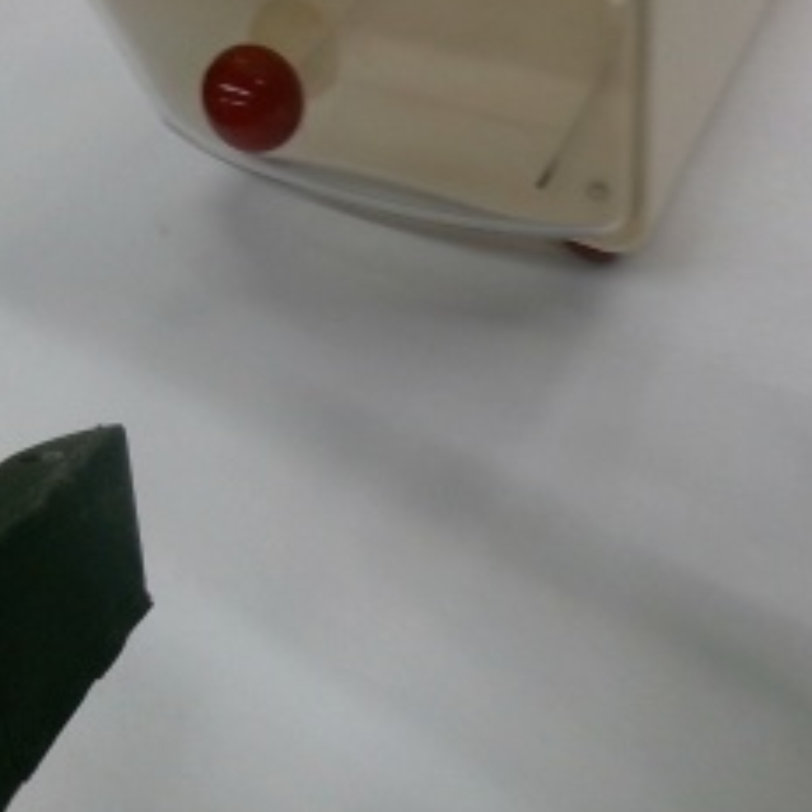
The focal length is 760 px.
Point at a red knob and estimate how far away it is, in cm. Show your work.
Location: (253, 99)
Edge pixels: (252, 47), (252, 152)
Span in pixels = 152 - 47 = 105 px
True span ≈ 1.7 cm
Depth = focal length · true span / span in pixels = 760 · 1.7 / 105 = 12.3 cm
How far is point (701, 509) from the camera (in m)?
0.138
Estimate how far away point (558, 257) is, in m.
0.173
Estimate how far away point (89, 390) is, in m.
0.182
